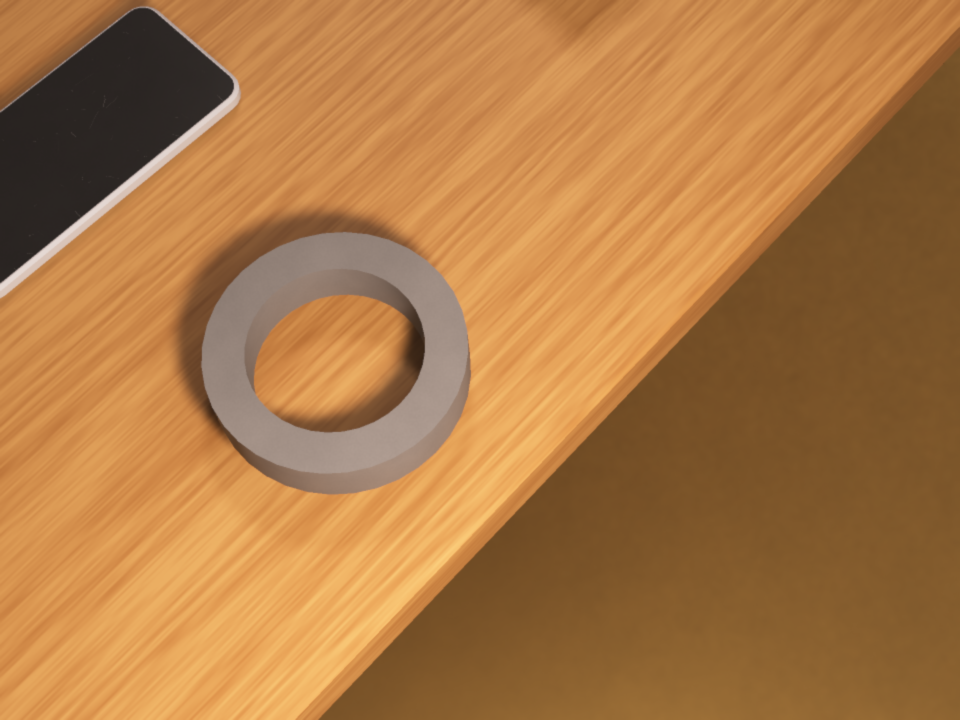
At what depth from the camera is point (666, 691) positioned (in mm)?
1523

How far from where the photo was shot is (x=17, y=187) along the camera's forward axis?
0.734 metres

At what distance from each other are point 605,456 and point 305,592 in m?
0.992

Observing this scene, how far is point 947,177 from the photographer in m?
1.749

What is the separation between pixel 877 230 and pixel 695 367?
0.842 feet

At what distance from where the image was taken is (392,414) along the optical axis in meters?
0.661

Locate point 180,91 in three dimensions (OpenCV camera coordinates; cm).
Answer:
(-14.0, -12.5, 75.3)

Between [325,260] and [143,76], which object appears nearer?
[325,260]

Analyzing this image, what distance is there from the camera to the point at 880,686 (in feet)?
4.974

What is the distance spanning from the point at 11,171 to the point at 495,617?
91.7cm

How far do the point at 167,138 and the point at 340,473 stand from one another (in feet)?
0.637

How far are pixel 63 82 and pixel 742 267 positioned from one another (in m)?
0.328

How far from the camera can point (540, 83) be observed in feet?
2.481

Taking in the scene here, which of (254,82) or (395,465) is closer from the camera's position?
(395,465)

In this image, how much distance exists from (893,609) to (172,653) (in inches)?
41.21

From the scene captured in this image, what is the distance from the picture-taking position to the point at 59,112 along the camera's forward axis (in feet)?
2.464

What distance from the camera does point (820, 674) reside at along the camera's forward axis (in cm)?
152.3

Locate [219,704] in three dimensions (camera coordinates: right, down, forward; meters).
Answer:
(-0.103, 0.136, 0.637)

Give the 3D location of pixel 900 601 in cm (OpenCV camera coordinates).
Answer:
(40.4, 23.2, 155.0)

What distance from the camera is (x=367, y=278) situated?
69.5 cm

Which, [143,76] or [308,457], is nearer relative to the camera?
[308,457]
